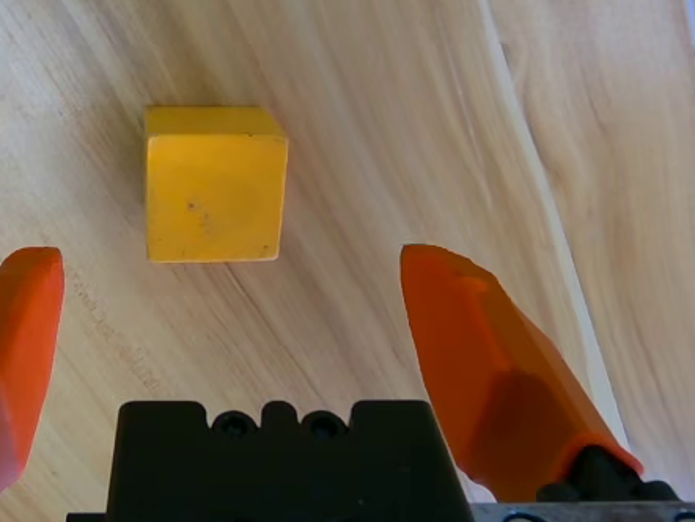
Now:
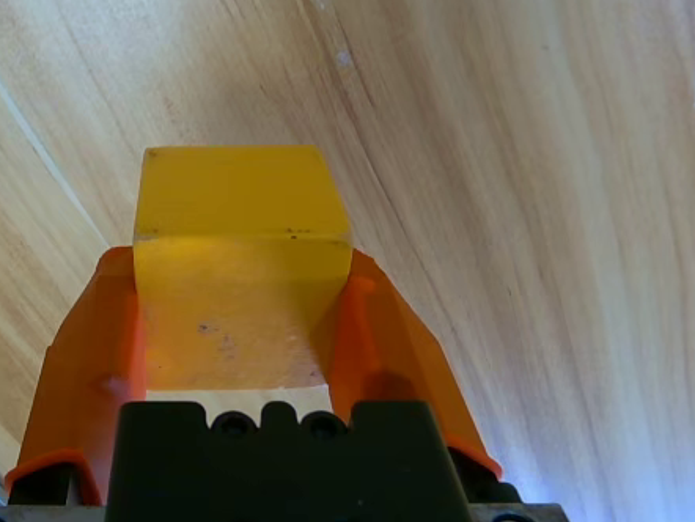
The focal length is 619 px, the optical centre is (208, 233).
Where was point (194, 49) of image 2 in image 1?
[62, 191]
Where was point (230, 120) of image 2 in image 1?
[102, 248]
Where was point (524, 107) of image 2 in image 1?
[352, 216]
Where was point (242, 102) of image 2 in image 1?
[111, 232]
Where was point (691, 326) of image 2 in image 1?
hidden
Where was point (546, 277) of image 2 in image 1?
[399, 354]
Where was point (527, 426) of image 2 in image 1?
hidden
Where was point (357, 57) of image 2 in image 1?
hidden
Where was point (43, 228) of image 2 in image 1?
out of view
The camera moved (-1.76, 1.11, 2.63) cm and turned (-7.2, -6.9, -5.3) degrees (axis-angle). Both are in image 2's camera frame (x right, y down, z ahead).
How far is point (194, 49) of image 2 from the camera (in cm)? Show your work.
Match in image 1: (62, 191)
Lens distortion: small
Without the rotation = (62, 191) rotated by (7.2, 6.9, 5.3) degrees = (145, 104)
Parallax in y = 104 − 49 = 55 px
Pixels from centre = 104 − 233 = -129 px
Depth = (focal length × move down − pixels from centre × move ahead) ÷ parallax = (619 × 1.11 − (-129) × 2.63) ÷ 55 = (687.09 − (-339.27)) ÷ 55 = 1026.36 ÷ 55 = 18.7 cm
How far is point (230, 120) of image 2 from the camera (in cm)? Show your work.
Match in image 1: (102, 248)
Lens distortion: small
Without the rotation = (102, 248) rotated by (7.2, 6.9, 5.3) degrees = (180, 164)
Parallax in x = 180 − 230 = -50 px
Pixels from centre = 180 − 208 = -28 px
Depth = (focal length × move right − pixels from centre × move ahead) ÷ parallax = (619 × (-1.76) − (-28) × 2.63) ÷ (-50) = (-1089.44 − (-73.64)) ÷ (-50) = -1015.8 ÷ (-50) = 20.3 cm
